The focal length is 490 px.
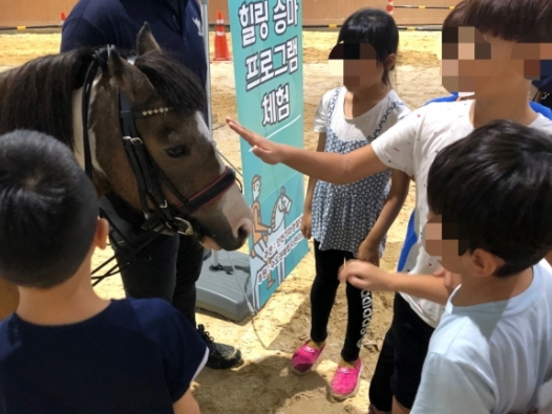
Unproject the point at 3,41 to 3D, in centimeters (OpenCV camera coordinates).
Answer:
(-563, -343, 995)

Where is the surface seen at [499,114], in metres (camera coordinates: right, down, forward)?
(0.56, -0.23, 1.26)

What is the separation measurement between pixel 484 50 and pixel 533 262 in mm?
571

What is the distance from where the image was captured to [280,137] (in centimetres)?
274

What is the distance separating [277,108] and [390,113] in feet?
2.61

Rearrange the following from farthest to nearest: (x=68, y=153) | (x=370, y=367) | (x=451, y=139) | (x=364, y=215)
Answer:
(x=370, y=367) > (x=364, y=215) > (x=451, y=139) > (x=68, y=153)

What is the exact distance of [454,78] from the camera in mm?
1267

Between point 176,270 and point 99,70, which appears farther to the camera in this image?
point 176,270

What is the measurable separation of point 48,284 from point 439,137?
104 cm

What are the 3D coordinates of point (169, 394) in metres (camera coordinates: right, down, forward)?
(-0.20, 0.35, 0.91)

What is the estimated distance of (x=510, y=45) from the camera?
1.21 meters

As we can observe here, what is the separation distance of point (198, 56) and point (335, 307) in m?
1.77

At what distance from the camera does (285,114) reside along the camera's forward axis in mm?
2756

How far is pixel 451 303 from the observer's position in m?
1.02

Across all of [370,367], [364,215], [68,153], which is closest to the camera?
[68,153]

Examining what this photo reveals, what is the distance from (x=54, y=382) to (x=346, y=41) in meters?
1.65

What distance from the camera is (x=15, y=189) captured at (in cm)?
73

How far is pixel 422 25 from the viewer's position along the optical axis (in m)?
11.8

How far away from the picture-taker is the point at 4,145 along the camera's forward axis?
2.56 ft

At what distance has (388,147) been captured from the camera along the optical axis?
148 centimetres

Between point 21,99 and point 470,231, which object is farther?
point 21,99

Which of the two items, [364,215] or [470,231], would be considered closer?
[470,231]

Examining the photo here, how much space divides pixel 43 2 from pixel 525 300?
12.9 meters
